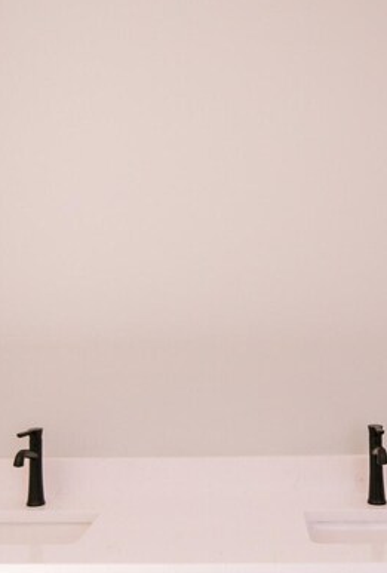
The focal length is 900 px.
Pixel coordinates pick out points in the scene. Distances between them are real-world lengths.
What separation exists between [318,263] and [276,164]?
0.91 ft

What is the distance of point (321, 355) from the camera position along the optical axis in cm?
231

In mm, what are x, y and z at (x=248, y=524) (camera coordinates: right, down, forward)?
(122, 529, 1958)

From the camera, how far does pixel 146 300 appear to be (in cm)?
236

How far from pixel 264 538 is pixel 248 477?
43 cm

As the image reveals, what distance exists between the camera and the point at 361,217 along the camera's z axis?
7.69ft

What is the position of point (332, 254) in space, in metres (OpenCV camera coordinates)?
(0.36, -0.08, 2.34)

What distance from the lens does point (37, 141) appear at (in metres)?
2.41

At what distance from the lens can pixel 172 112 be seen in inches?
94.4

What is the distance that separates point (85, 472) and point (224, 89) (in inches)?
41.4

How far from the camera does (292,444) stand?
7.52 ft

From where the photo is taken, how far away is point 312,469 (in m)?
2.25

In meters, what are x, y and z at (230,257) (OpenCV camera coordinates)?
(0.10, -0.07, 2.35)

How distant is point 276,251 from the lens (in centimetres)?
234

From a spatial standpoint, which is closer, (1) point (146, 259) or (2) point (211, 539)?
(2) point (211, 539)

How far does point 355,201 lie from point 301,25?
1.54 ft

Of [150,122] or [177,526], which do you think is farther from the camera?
[150,122]

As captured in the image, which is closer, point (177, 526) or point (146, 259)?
point (177, 526)

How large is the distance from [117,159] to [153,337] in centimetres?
47

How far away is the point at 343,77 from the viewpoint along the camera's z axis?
93.7 inches

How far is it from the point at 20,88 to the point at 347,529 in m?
1.40
